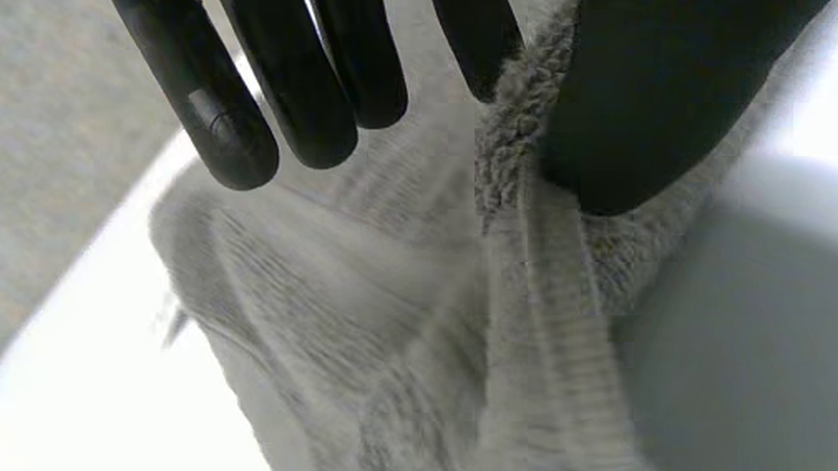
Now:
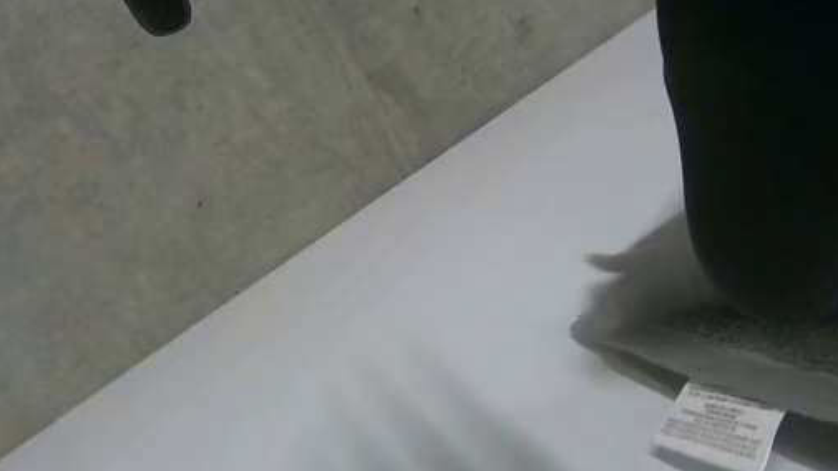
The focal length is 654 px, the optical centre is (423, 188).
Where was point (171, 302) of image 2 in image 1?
[123, 144]
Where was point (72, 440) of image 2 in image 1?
[74, 291]
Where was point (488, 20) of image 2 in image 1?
out of view
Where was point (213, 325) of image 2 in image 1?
[170, 153]
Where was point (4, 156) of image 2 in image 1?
out of view
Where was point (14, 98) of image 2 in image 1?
out of view
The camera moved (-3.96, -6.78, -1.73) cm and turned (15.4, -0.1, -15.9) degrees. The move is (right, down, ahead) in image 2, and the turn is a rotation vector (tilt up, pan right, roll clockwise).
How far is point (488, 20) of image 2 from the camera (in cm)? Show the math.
Same point in image 1: out of view, so can't triangulate
Estimated depth ~ 75.5 cm
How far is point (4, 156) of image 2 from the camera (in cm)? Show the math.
Same point in image 1: out of view, so can't triangulate
Estimated depth ~ 58.3 cm
